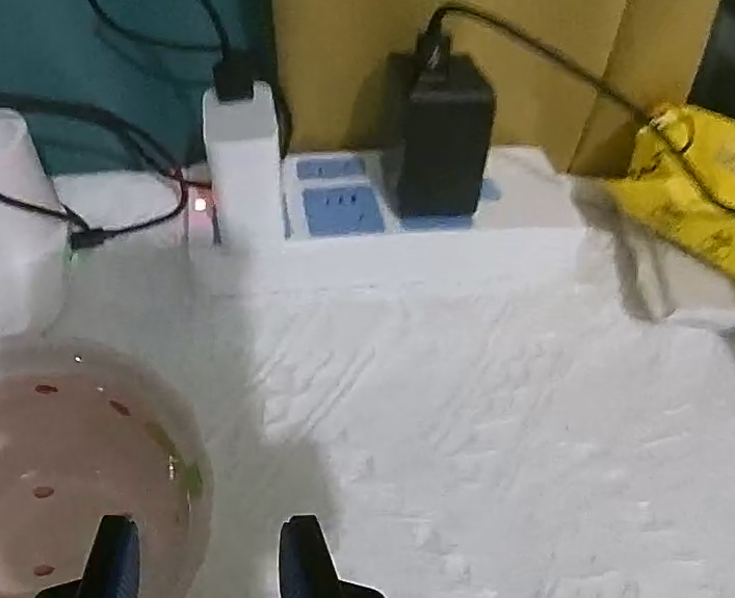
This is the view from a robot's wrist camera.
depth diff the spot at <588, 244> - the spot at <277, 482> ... 0.10 m.
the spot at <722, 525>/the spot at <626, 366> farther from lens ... The spot at <626, 366>.
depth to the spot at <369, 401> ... 0.25 m.
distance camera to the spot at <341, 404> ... 0.25 m.
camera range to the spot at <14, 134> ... 0.25 m.
